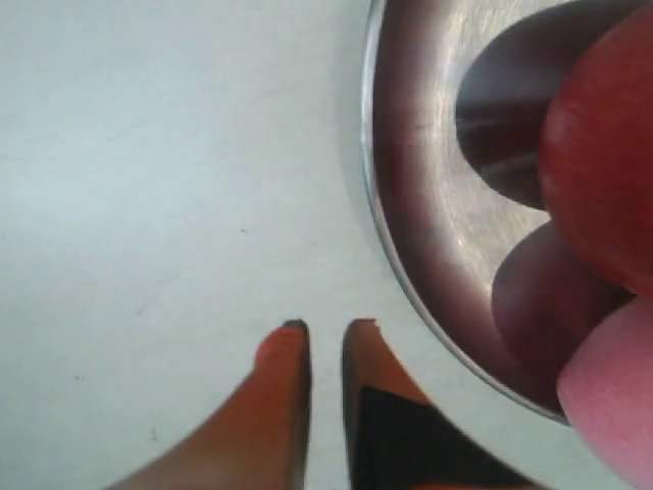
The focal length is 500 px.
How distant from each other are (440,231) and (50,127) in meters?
0.141

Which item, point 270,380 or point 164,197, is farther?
point 164,197

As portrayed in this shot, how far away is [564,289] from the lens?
182 millimetres

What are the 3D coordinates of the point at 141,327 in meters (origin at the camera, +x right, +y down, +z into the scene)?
(-0.075, 0.043, 0.207)

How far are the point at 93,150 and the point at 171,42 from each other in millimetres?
49

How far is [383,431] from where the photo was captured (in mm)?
73

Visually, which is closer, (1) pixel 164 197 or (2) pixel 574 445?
(1) pixel 164 197

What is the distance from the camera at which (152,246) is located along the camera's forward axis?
0.634 ft

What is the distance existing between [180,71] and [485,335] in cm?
14.3

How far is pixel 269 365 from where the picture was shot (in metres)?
0.092

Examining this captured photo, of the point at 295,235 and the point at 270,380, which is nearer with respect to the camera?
the point at 270,380

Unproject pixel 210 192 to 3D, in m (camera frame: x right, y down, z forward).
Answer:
(-0.042, -0.011, 0.184)

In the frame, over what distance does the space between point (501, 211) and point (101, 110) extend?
144 millimetres

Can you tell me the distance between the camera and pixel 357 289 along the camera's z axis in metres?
0.197

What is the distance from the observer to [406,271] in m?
0.181

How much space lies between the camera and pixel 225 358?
211mm

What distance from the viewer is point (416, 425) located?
7.5 centimetres

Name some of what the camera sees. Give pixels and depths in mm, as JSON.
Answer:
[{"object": "plate", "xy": [429, 204], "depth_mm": 176}]
